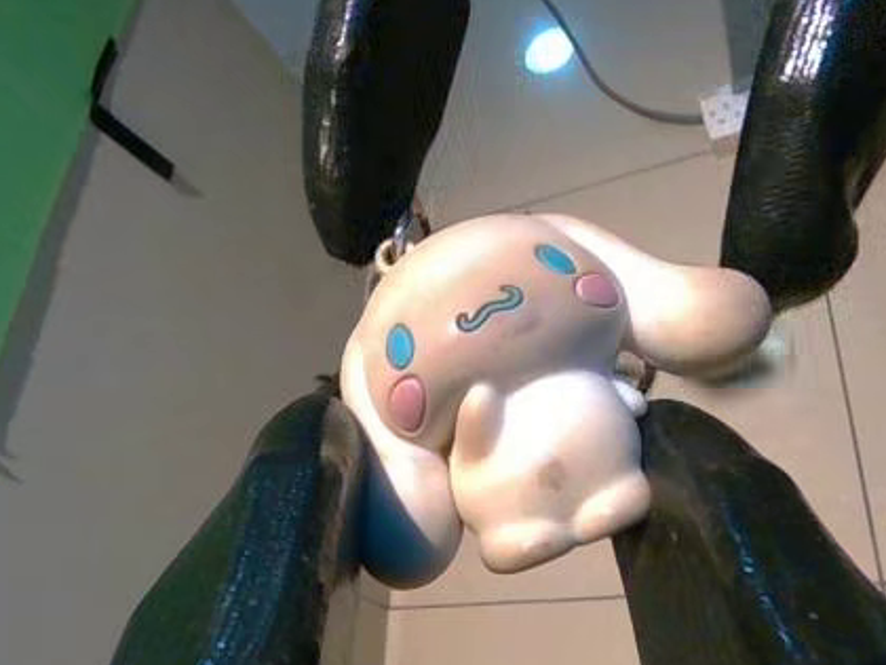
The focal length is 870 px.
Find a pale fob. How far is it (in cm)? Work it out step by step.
Location: (490, 402)
Edge pixels: (538, 216), (581, 542)
Apparent span = √((581 − 538)² + (542 − 216)²) = 329 px
True span ≈ 3.7 cm
Depth = focal length × true span / apparent span = 870 × 3.7 / 329 = 9.8 cm
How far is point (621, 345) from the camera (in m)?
0.098
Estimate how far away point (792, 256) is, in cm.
9.7
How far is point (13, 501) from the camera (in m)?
0.637
